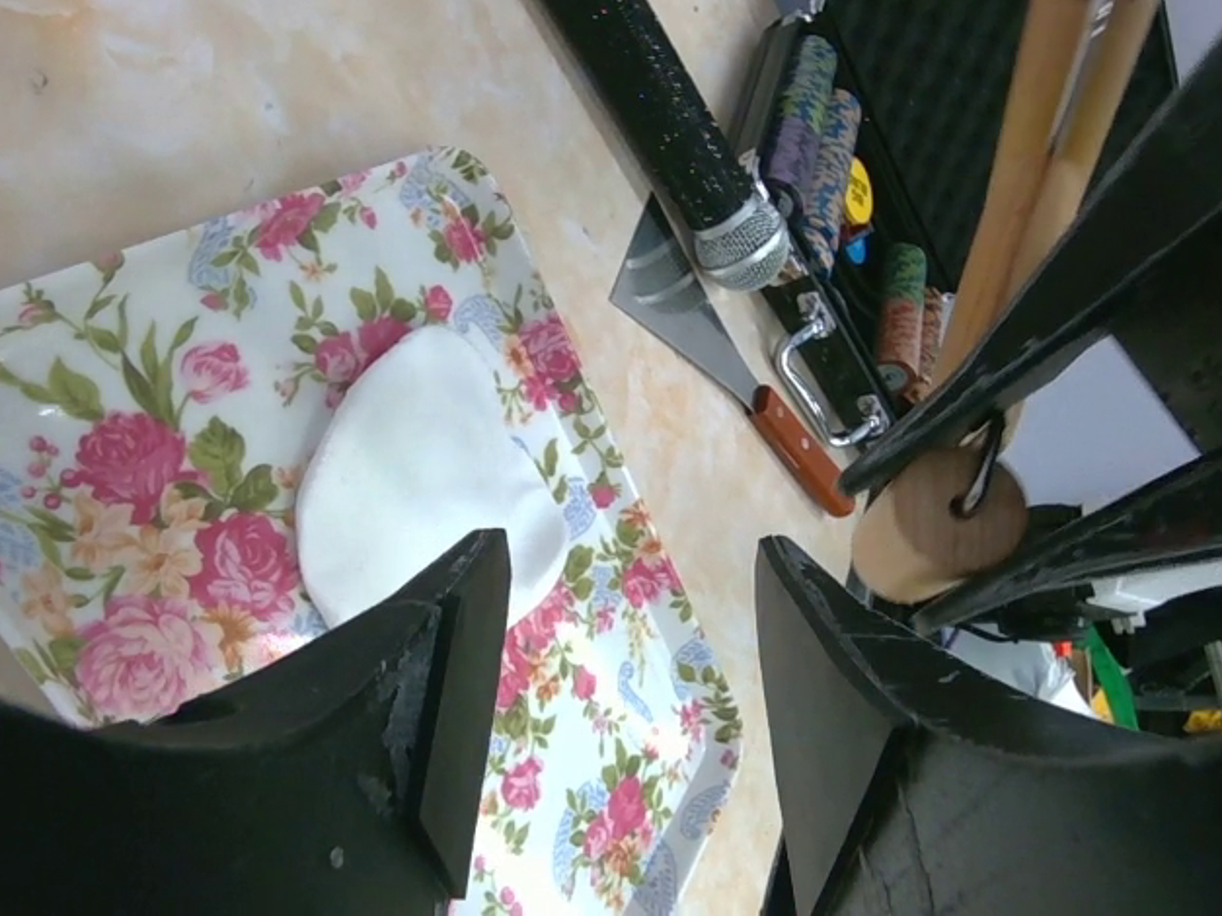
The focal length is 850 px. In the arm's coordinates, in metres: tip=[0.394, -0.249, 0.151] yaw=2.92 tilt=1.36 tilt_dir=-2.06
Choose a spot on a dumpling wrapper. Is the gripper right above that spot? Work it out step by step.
Dumpling wrapper: at (420, 476)
Spot straight below the gripper: (250, 625)
Offset right in the image ≈ 0.044 m
Offset up in the image ≈ 0.052 m
Image right, in the arm's axes = (cos(yaw), sin(yaw)) = (cos(2.92), sin(2.92)) = (-0.976, 0.220)
Image up, in the arm's axes = (-sin(yaw), cos(yaw)) = (-0.220, -0.976)
Move = offset right × image right + offset up × image up = 0.044 × (-0.976, 0.220) + 0.052 × (-0.220, -0.976) = (-0.054, -0.041) m
New position = tip + move = (0.394, -0.249) + (-0.054, -0.041) = (0.340, -0.290) m
Distance to move = √((-0.054)² + (-0.041)²) = 0.068 m
Lined up (within 0.02 m)? 0.068 ≥ 0.02, so no
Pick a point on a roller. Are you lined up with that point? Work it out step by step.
Roller: at (924, 546)
Spot straight below the gripper: (250, 625)
Offset right in the image ≈ 0.071 m
Offset up in the image ≈ 0.011 m
Image right, in the arm's axes = (cos(yaw), sin(yaw)) = (cos(2.92), sin(2.92)) = (-0.976, 0.220)
Image up, in the arm's axes = (-sin(yaw), cos(yaw)) = (-0.220, -0.976)
Move = offset right × image right + offset up × image up = 0.071 × (-0.976, 0.220) + 0.011 × (-0.220, -0.976) = (-0.072, 0.005) m
New position = tip + move = (0.394, -0.249) + (-0.072, 0.005) = (0.322, -0.244) m
Distance to move = √((-0.072)² + 0.005²) = 0.072 m
Lined up (within 0.02 m)? 0.072 ≥ 0.02, so no
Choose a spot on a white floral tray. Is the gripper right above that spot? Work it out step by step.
White floral tray: at (98, 408)
Spot straight below the gripper: (250, 625)
Offset right in the image ≈ -0.049 m
Offset up in the image ≈ 0.046 m
Image right, in the arm's axes = (cos(yaw), sin(yaw)) = (cos(2.92), sin(2.92)) = (-0.976, 0.220)
Image up, in the arm's axes = (-sin(yaw), cos(yaw)) = (-0.220, -0.976)
Move = offset right × image right + offset up × image up = -0.049 × (-0.976, 0.220) + 0.046 × (-0.220, -0.976) = (0.038, -0.056) m
New position = tip + move = (0.394, -0.249) + (0.038, -0.056) = (0.432, -0.305) m
Distance to move = √(0.038² + (-0.056)²) = 0.068 m
Lined up (within 0.02 m)? 0.068 ≥ 0.02, so no
